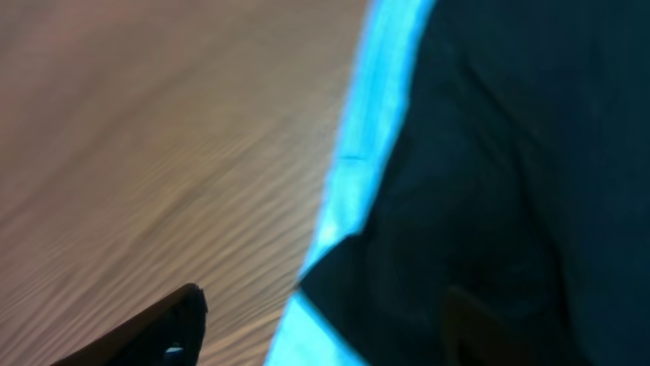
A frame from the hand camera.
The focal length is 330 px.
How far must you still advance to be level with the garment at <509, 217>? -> 98mm.
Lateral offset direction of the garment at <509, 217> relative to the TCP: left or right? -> Right.
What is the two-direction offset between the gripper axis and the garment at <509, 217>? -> Right 111mm, down 29mm.
